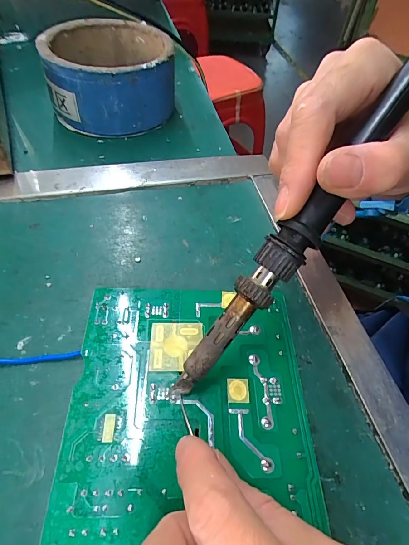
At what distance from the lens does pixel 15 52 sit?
431 millimetres

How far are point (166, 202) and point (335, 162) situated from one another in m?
0.172

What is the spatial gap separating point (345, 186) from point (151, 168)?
0.200 meters

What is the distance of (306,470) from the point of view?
0.151 metres

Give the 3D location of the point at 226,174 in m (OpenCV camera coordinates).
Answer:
(0.019, -0.086, 0.301)

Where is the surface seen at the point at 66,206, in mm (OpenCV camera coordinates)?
(-110, -52, 273)

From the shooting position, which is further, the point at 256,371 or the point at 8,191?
the point at 8,191

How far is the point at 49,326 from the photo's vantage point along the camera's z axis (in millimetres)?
210

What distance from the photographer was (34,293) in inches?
8.84

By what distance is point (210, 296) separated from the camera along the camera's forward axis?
8.05 inches

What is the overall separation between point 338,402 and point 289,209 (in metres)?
0.117

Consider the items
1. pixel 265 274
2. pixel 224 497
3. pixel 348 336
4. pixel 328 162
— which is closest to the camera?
pixel 224 497

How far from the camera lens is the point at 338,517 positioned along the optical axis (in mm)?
160

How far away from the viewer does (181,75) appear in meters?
0.414

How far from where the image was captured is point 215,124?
14.10 inches

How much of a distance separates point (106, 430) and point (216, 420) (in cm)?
5.0

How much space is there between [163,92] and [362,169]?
10.00 inches

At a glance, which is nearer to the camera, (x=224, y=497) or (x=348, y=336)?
(x=224, y=497)

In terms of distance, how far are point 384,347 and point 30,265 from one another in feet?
1.025

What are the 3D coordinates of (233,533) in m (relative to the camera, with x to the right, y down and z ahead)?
(0.008, 0.070, 0.091)

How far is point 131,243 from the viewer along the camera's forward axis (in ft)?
0.834

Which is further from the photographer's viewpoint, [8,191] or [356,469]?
[8,191]

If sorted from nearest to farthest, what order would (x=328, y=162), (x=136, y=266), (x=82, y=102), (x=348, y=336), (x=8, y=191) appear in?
1. (x=328, y=162)
2. (x=348, y=336)
3. (x=136, y=266)
4. (x=8, y=191)
5. (x=82, y=102)
